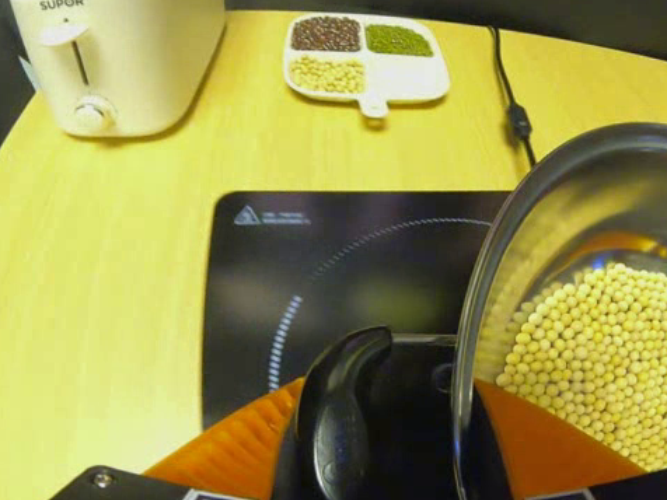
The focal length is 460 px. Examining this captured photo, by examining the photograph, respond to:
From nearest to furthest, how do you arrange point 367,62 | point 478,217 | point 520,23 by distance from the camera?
point 478,217
point 367,62
point 520,23

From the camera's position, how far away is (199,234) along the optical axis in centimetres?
28.3

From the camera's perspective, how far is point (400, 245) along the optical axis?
0.235m

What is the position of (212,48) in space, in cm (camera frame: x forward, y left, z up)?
(36.4, 11.8, 20.5)

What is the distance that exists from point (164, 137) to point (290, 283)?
19.3 centimetres

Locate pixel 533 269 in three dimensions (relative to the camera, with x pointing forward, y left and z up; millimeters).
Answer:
(193, -92, -12)

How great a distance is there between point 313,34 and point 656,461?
46.6 centimetres

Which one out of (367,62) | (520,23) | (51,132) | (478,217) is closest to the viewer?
(478,217)

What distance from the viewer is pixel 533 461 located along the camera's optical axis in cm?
8.7

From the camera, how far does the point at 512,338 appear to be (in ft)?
0.625

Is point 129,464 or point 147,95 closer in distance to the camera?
point 129,464

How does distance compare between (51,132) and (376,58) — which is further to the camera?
(376,58)

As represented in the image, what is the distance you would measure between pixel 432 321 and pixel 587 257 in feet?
0.297

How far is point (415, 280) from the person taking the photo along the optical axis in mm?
225

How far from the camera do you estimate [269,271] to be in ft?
0.734

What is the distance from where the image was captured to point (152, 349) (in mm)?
240

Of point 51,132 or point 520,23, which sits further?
point 520,23

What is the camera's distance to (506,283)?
0.177 meters

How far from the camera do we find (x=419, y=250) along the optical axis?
0.767 feet

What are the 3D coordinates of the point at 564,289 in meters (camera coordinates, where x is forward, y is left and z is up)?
(0.204, -0.114, -0.026)

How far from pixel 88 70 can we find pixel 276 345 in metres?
0.234

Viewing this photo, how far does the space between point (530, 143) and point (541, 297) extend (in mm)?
193

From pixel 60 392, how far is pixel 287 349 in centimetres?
14.9
